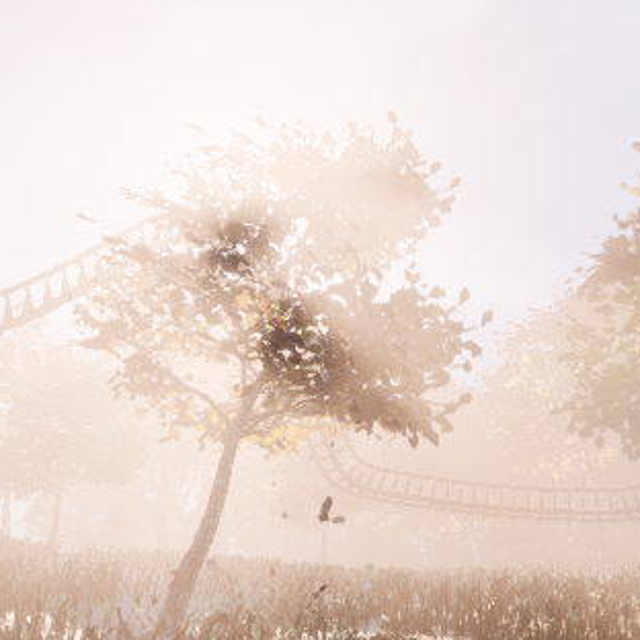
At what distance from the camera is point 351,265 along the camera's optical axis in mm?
20990

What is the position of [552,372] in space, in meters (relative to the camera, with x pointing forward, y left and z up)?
(61.96, -22.94, -5.06)

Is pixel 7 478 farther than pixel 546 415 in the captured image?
No

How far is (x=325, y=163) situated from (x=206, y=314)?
5.73m

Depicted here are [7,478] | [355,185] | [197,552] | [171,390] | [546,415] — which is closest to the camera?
[197,552]

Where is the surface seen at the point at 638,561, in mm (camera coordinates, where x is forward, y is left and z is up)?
(49520, -25007, -18761)

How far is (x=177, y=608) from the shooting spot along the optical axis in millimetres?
18132

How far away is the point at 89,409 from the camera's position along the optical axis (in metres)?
49.5

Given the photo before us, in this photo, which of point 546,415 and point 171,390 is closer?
point 171,390

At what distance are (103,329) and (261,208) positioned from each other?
551cm

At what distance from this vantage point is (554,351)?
6102 cm

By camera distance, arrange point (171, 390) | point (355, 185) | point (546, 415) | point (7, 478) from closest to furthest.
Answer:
point (355, 185) → point (171, 390) → point (7, 478) → point (546, 415)

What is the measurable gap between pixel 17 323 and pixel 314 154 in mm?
16208

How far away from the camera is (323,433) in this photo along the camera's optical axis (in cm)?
4038

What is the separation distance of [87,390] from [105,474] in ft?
18.9

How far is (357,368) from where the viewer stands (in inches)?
710

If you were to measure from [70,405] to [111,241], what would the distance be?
3484cm

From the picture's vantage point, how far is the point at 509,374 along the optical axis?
6328cm

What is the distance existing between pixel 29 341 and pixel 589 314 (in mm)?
51217

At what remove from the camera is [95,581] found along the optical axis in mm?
26434

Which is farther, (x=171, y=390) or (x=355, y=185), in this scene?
(x=171, y=390)

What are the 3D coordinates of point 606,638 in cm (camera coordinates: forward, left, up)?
(1937, -862, -947)

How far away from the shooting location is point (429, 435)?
21.1m
